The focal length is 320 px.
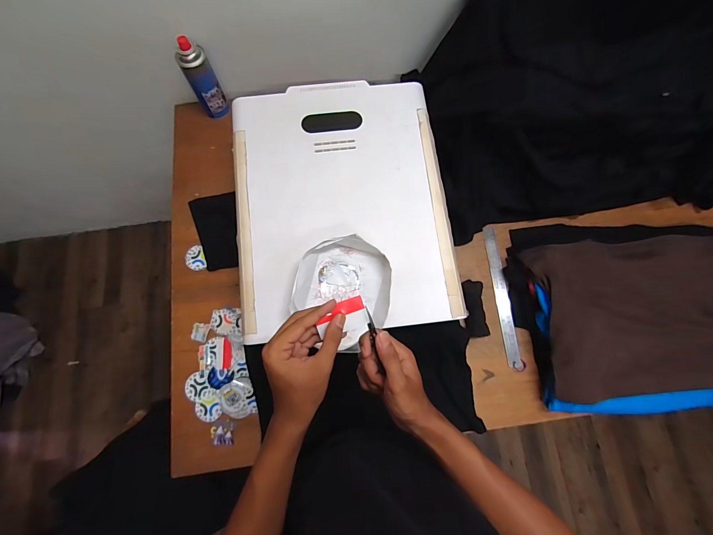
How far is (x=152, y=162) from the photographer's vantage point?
69.65 inches

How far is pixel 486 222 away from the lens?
2.503ft

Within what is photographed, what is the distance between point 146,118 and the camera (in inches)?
65.89

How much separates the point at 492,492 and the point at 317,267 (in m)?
0.400

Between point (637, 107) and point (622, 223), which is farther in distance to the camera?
point (622, 223)

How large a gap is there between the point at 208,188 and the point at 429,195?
0.549 m

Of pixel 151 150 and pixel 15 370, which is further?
pixel 151 150

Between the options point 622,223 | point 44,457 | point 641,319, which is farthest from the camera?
point 44,457

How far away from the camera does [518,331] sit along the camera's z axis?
73.9 centimetres

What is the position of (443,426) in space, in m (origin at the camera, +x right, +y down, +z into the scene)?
(0.106, 0.194, 0.392)

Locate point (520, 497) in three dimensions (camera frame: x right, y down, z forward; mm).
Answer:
(187, 263, 368)

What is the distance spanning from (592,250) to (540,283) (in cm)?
13.1

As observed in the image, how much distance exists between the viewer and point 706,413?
4.623 feet

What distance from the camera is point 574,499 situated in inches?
53.22

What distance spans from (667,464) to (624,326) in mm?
1300

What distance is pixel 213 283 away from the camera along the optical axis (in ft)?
2.445

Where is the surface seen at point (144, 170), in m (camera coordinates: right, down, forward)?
(-1.190, -0.540, 1.784)

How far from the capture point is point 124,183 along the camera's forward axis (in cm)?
172.9

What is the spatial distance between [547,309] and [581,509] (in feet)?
4.131

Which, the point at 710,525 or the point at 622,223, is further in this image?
the point at 710,525

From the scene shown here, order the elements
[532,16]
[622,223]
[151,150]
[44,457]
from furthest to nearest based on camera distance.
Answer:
[151,150] > [44,457] > [622,223] > [532,16]

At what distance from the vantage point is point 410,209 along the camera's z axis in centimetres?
61.7

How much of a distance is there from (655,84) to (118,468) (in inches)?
73.86
